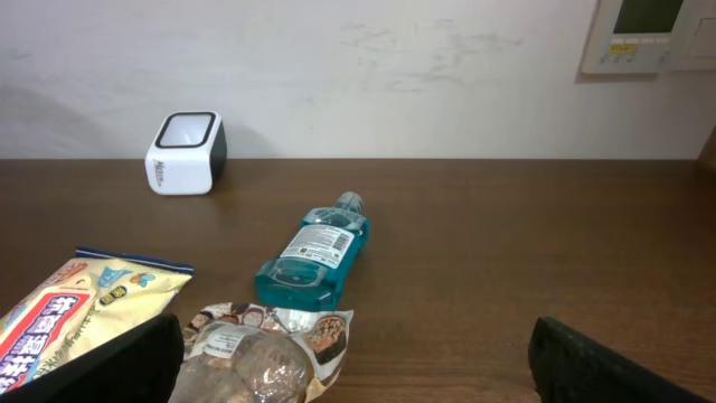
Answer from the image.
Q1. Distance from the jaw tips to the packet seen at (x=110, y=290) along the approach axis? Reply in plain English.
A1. The fingertips would come level with the packet seen at (x=110, y=290) after a forward move of 16.7 centimeters.

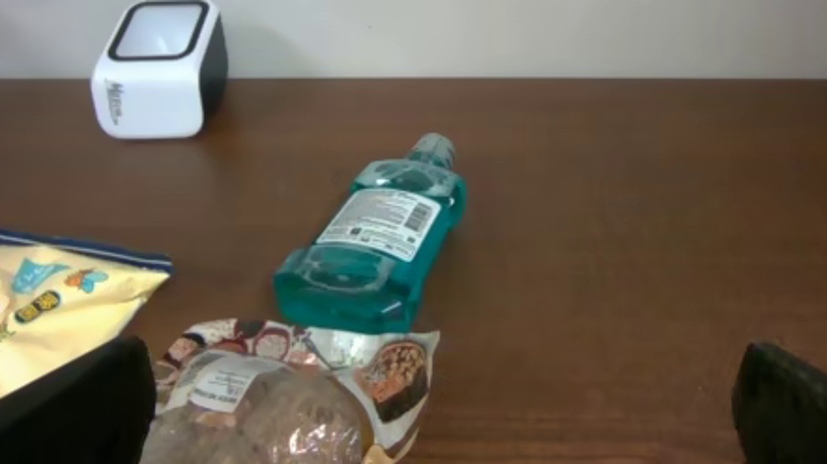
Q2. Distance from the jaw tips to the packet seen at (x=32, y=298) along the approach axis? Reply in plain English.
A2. The fingertips would come level with the packet seen at (x=32, y=298) after a forward move of 16.5 centimeters.

